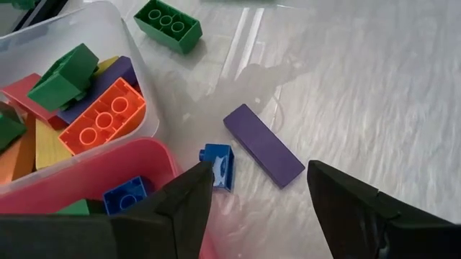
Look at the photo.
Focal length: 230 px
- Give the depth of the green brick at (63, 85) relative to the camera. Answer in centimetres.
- 16.7 centimetres.
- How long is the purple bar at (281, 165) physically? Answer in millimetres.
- 75 millimetres.
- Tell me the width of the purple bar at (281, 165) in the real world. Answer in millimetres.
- 26 millimetres.
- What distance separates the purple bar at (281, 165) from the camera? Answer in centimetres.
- 18.6 centimetres.
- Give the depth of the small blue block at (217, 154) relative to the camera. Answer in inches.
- 6.9 inches.
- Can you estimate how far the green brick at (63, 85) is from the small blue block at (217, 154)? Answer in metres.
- 0.122 metres.
